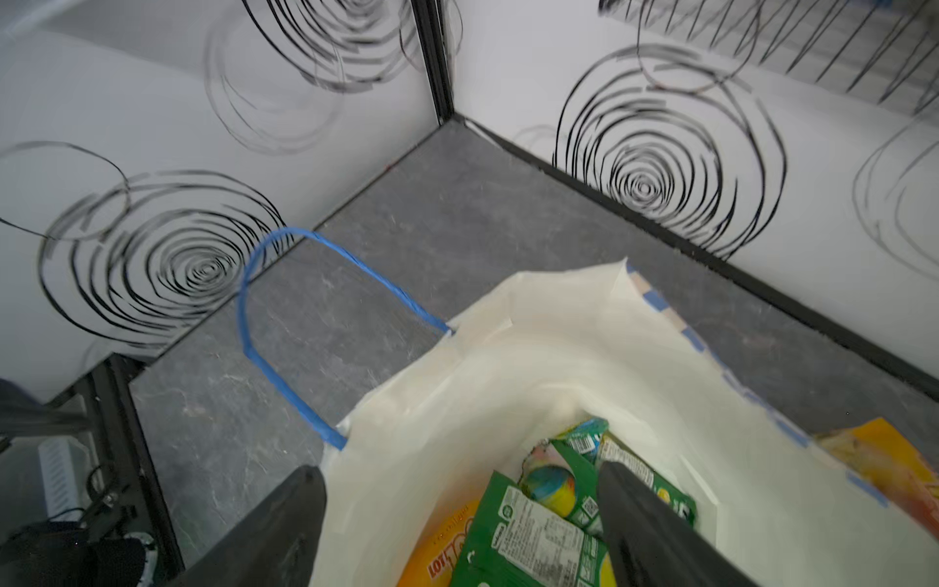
the green packet located at (x=523, y=547) forward separation from the gripper tips along the gripper's pointing direction:
9.9 cm
left or right from the gripper to the green packet located at (x=523, y=547):
Right
Tool tip up/down in camera frame to the green packet located at (x=523, y=547):
Down
